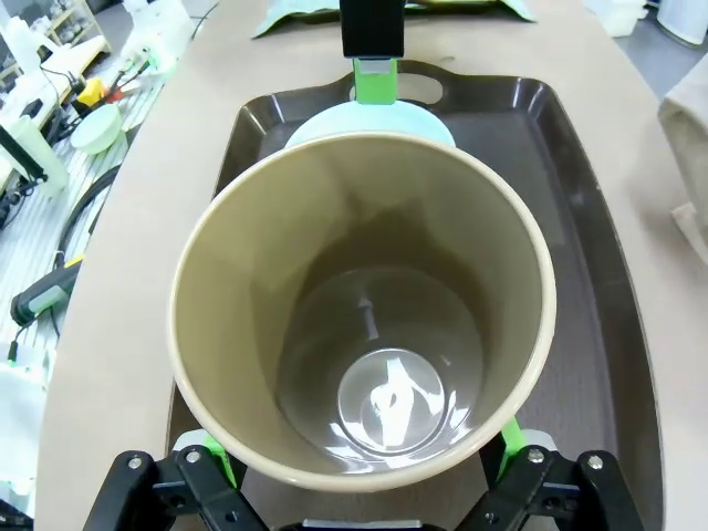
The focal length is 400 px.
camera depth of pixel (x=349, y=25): 153 millimetres
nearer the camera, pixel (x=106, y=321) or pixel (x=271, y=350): Pixel (x=271, y=350)
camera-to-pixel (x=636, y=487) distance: 168 millimetres
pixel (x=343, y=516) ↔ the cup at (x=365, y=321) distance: 122 millimetres
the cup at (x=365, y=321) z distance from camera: 158 millimetres
